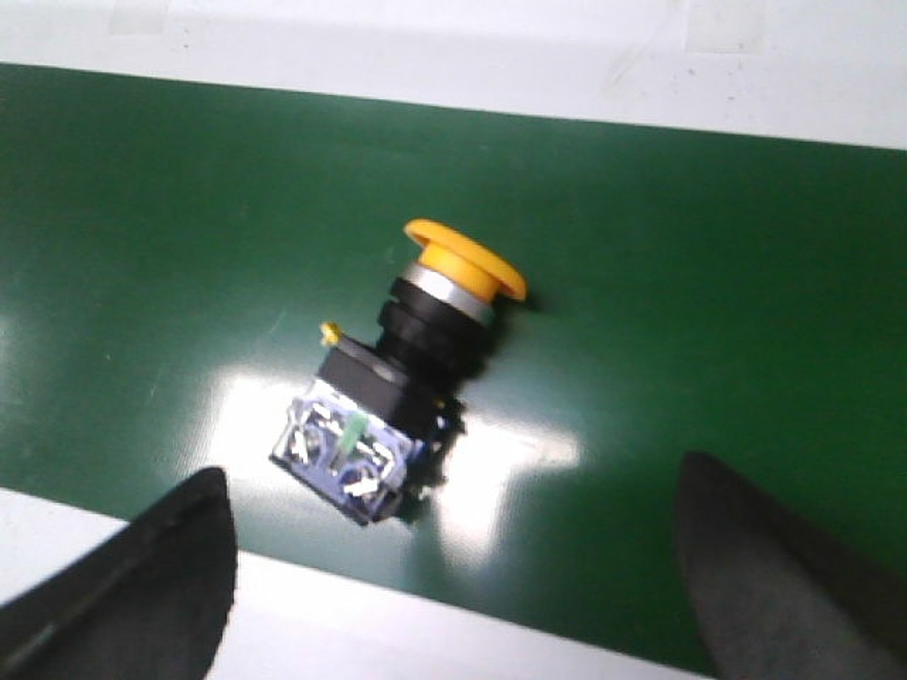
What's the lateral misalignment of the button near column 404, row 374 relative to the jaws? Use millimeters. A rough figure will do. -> 15 mm to the left
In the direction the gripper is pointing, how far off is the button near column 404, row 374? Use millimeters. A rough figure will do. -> 64 mm
